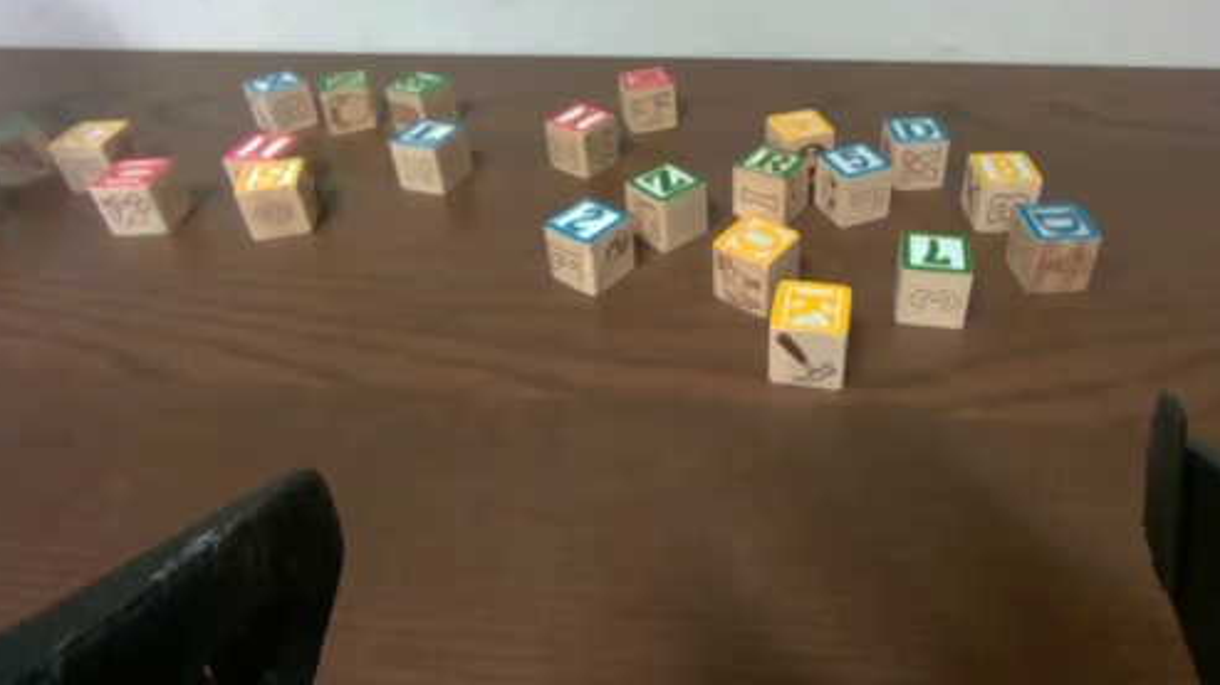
Query: Quick check: is the block at <812, 312> more than 5 cm wide? Answer in JSON.
Result: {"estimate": false}
Query: Toward the block at <812, 312>, does the cube at <669, 204> need to move up or down in the image? Answer in JSON.
Result: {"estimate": "down"}
